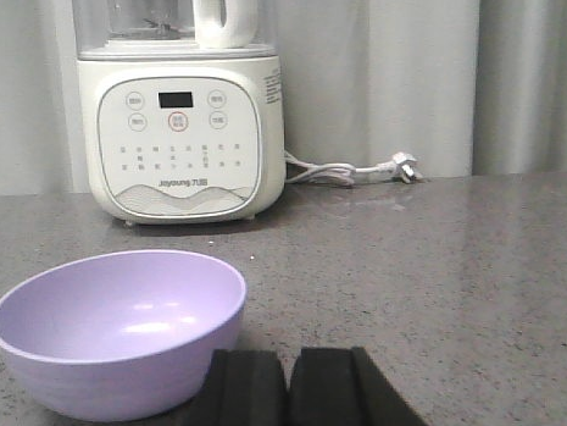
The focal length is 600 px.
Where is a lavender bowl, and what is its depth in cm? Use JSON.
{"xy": [107, 337], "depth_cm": 37.3}
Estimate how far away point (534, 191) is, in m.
0.713
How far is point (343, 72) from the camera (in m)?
0.745
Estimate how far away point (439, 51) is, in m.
0.743
